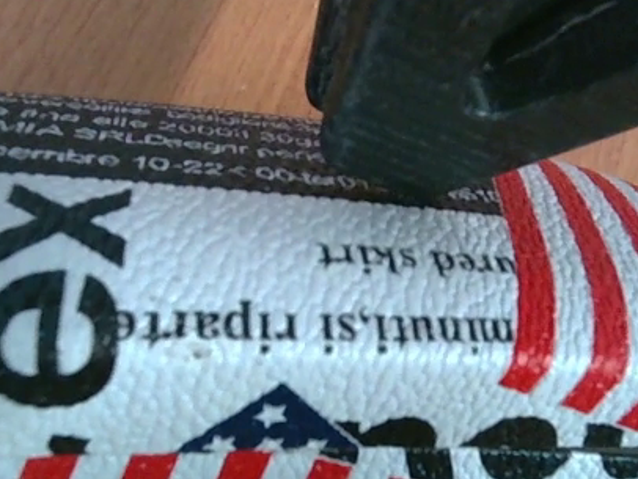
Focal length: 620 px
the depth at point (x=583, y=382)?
about 5.4 centimetres

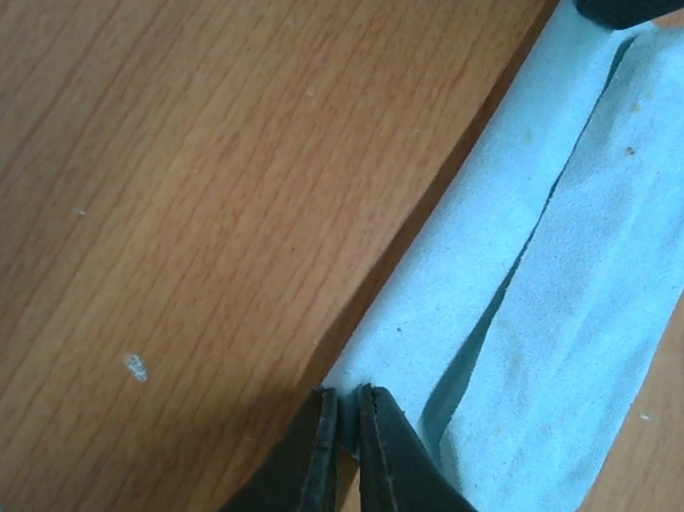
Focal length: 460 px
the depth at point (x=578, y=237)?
about 10.8 centimetres

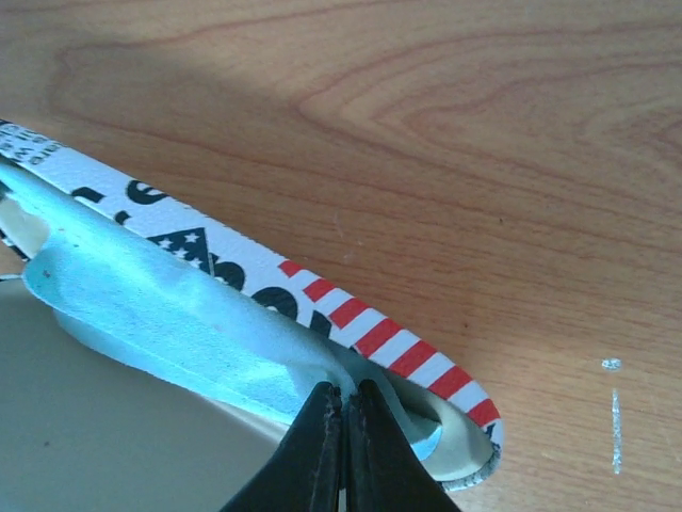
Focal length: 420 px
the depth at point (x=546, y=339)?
about 11.8 centimetres

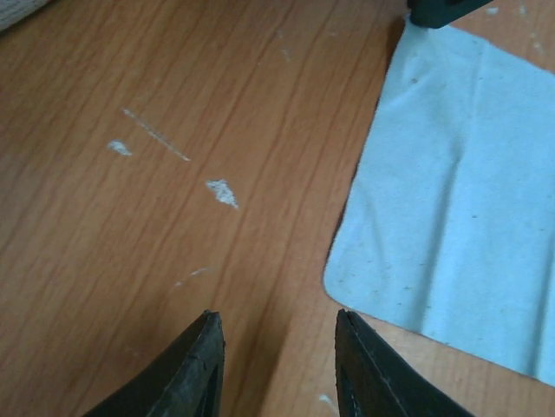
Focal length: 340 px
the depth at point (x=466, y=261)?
about 13.1 centimetres

